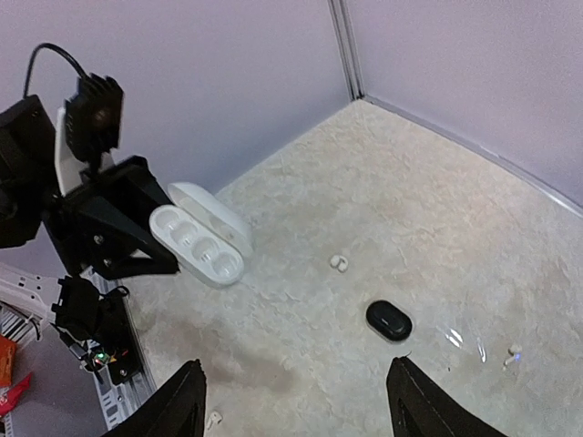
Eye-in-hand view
1. Determine the physical width of the charging case @ x=207, y=237.
A: 0.029 m
B: 0.044 m
B
